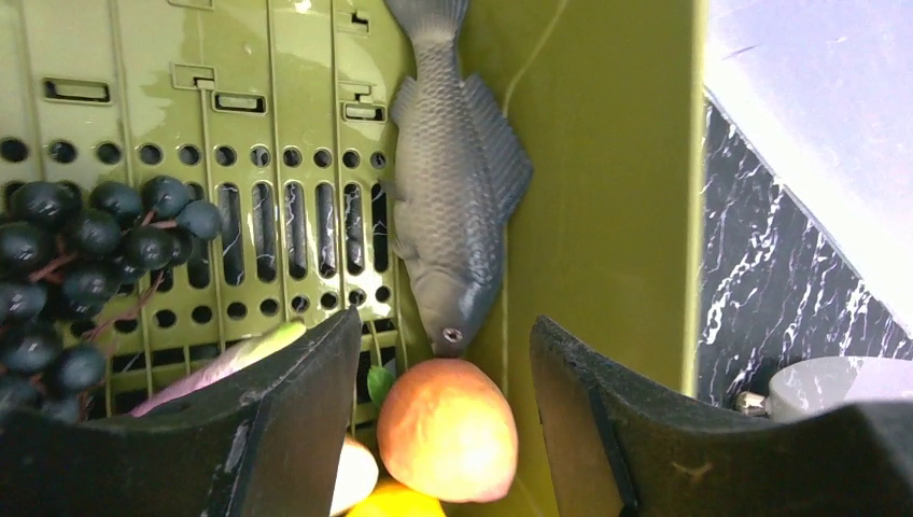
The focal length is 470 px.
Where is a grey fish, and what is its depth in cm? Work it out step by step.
Location: (458, 187)
Opposite edges: (394, 178), (531, 178)
Apparent size = 531 - 394 = 137 px
Real size ≈ 7.2 cm
Depth = focal length × real size / apparent size = 470 × 7.2 / 137 = 24.7 cm
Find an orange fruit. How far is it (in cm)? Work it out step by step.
Location: (445, 422)
Opposite edges: (377, 430), (516, 430)
Apparent size = 516 - 377 = 139 px
Real size ≈ 7.1 cm
Depth = focal length × real size / apparent size = 470 × 7.1 / 139 = 24.0 cm
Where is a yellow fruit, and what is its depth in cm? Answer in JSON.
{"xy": [397, 494], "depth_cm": 24.0}
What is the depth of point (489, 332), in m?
0.271
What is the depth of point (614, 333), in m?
0.199
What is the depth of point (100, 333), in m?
0.202
